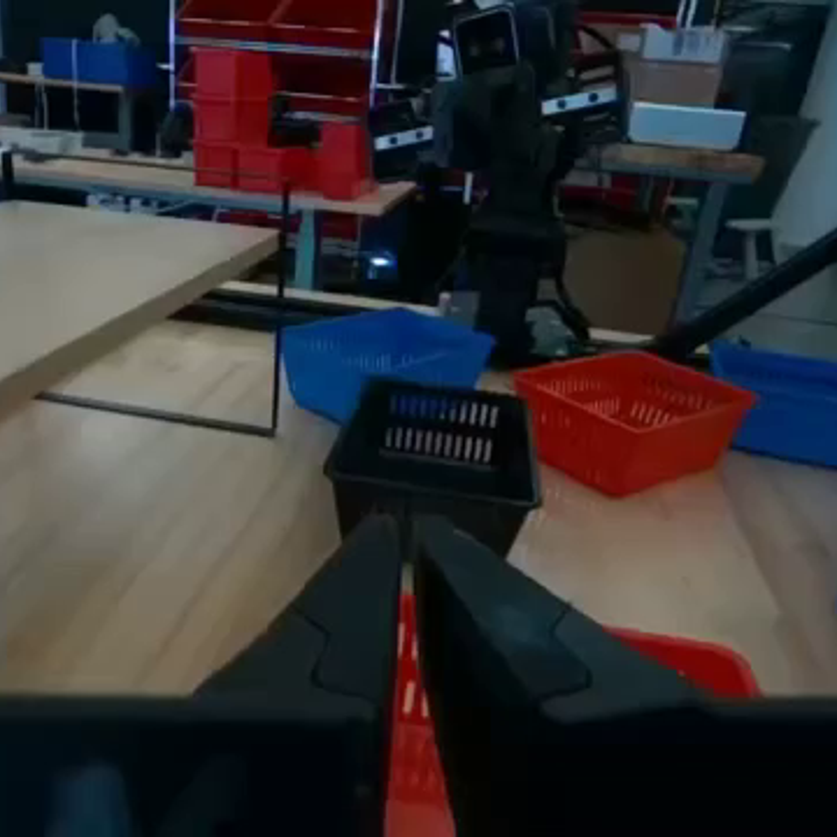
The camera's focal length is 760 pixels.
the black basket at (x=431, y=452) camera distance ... 524 millimetres.
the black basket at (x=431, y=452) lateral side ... Right.
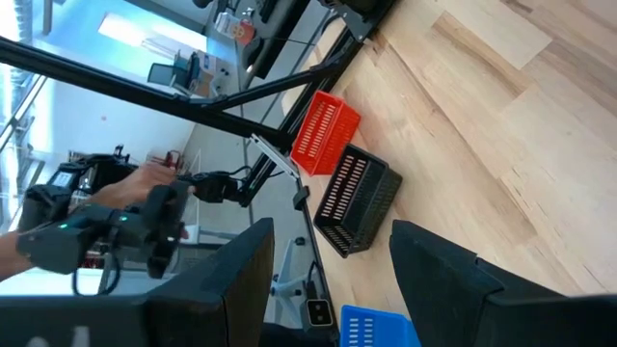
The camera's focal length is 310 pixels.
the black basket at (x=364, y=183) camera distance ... 537 millimetres.
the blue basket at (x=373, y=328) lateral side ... Right.
